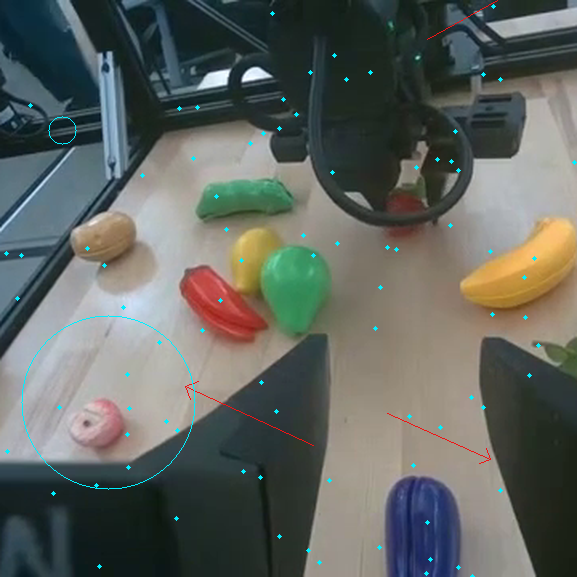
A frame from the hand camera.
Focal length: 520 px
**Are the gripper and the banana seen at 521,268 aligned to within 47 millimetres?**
No.

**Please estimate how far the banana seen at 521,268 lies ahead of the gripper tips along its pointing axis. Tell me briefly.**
I'd say 220 millimetres.

